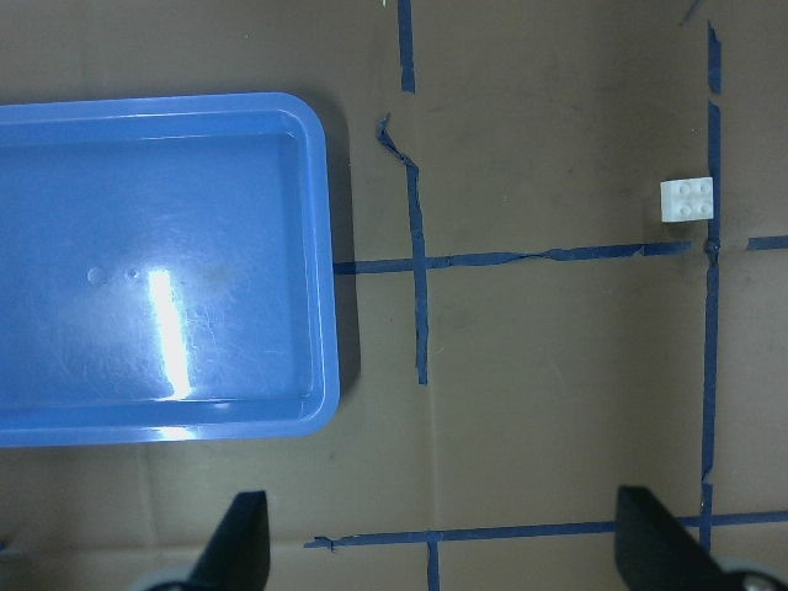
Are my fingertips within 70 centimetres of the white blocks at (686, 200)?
yep

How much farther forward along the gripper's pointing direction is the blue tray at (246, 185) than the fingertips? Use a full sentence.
Projected onto the approach axis, the distance from the fingertips to the blue tray at (246, 185) comes to 0.307 metres.

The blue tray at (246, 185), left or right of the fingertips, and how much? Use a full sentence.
Measured left/right from the fingertips, the blue tray at (246, 185) sits 0.133 metres to the left.

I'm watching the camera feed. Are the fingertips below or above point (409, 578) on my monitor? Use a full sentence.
The fingertips appear above point (409, 578) in the frame.

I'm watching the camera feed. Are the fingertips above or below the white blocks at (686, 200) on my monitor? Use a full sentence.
The fingertips appear below the white blocks at (686, 200) in the picture.

